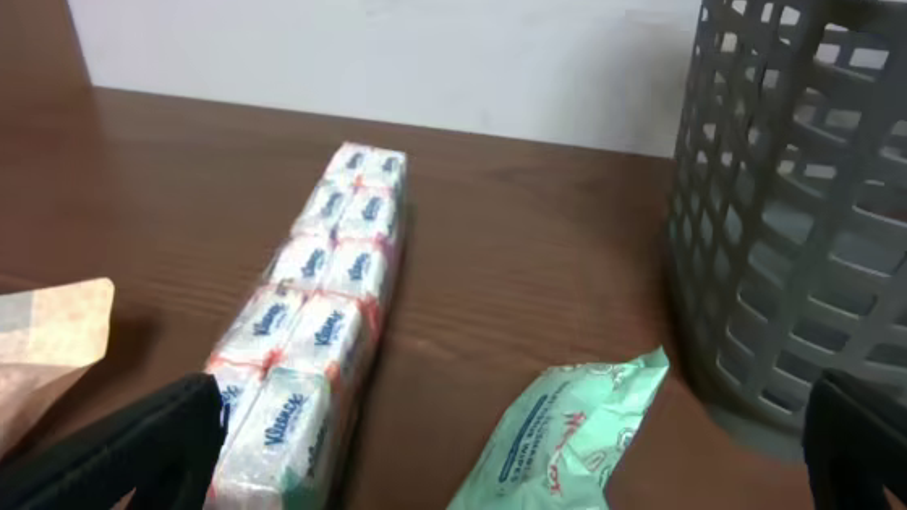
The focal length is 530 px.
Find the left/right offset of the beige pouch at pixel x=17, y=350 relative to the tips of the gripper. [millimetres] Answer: It comes to 223 mm left.
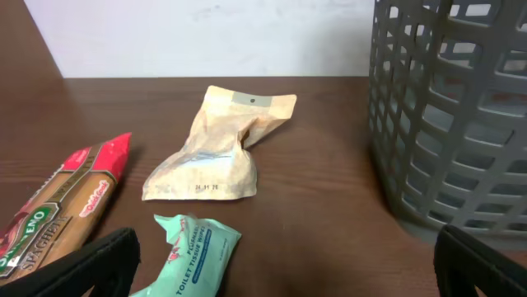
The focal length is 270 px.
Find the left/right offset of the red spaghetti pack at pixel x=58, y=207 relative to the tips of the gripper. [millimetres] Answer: It comes to 210 mm left.
